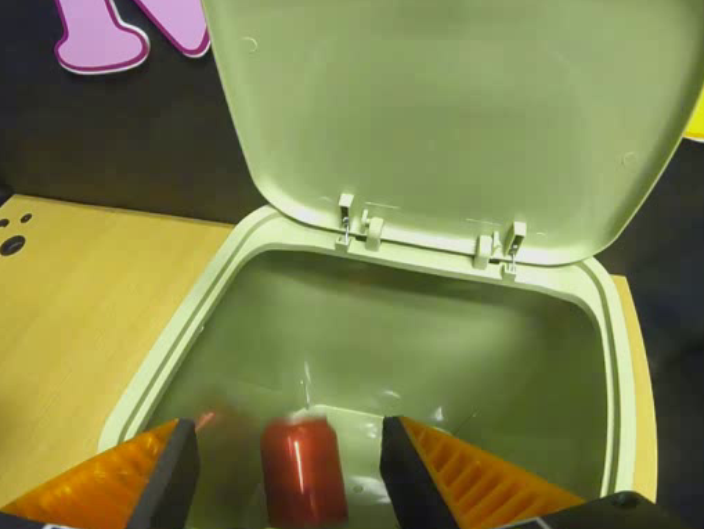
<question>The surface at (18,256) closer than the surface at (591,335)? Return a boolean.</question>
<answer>false</answer>
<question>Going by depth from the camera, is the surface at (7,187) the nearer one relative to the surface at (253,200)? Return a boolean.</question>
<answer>false</answer>
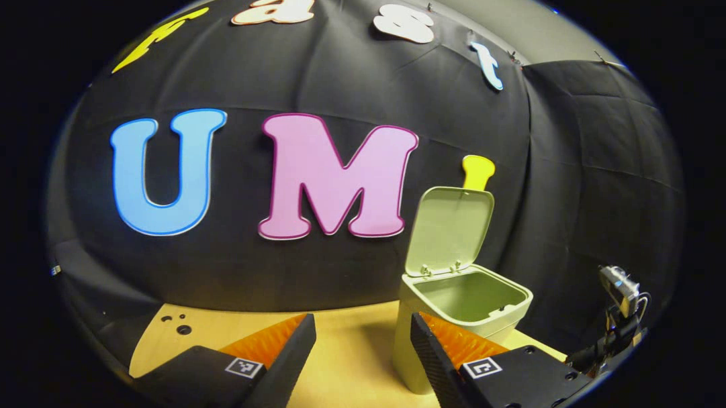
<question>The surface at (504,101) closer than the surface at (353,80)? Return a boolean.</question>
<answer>false</answer>
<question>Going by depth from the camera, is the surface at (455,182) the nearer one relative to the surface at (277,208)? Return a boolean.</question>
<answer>false</answer>
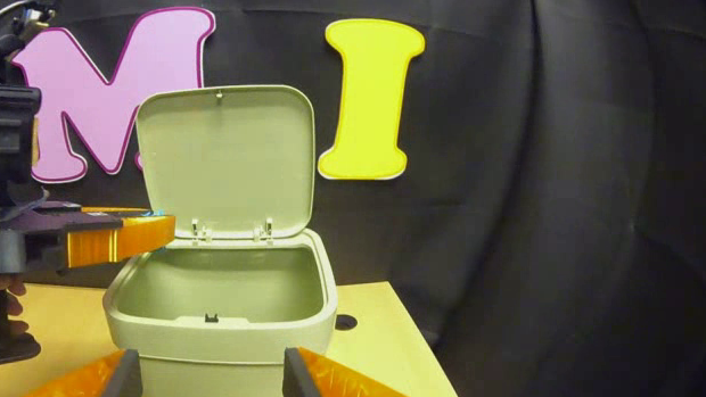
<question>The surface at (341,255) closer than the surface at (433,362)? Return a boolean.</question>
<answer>false</answer>
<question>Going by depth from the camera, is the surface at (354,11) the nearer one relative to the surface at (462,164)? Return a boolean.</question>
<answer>true</answer>
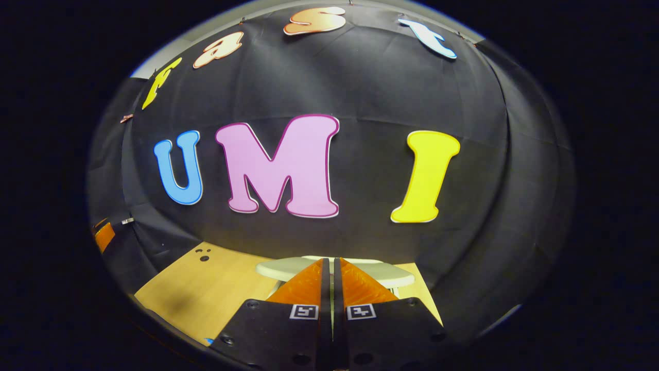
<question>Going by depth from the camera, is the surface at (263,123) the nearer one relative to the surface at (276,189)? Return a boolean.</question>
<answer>true</answer>
